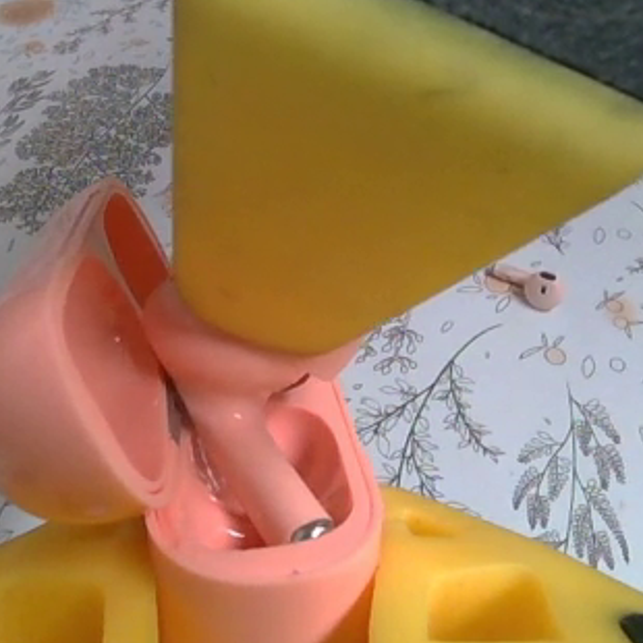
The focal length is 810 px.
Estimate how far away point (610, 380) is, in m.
0.299
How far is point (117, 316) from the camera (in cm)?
8.1
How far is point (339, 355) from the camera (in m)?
0.076
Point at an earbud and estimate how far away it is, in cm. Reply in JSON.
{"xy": [542, 287], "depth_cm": 32.3}
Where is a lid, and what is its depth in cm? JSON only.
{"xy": [63, 384], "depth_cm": 5.9}
